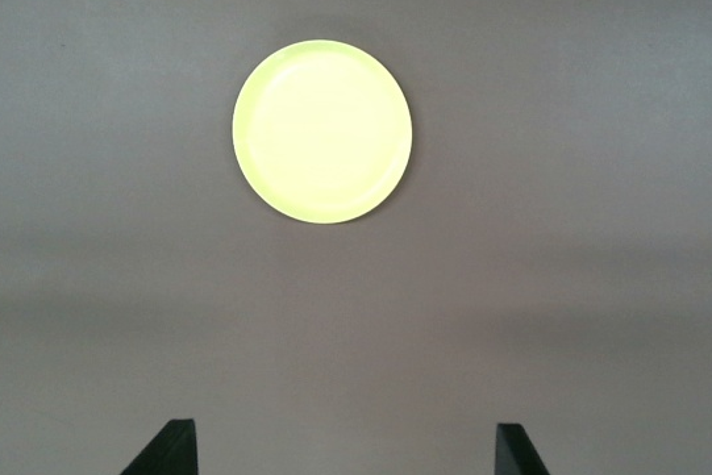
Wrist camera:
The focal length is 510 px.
[request] How far away is the yellow plate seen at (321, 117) from the hand's fingertips in millimeters?
[reply] 426
